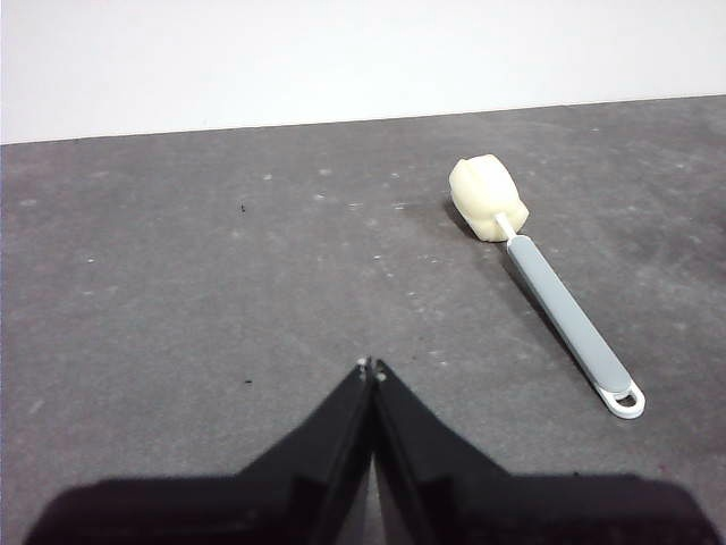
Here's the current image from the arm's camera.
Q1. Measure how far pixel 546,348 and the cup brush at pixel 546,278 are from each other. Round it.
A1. About 5 centimeters.

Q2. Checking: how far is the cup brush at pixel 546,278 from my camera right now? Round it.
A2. About 35 centimeters.

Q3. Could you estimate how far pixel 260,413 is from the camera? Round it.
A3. About 28 centimeters.

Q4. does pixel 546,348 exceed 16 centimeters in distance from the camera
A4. Yes.

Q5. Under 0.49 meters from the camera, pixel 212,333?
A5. Yes.

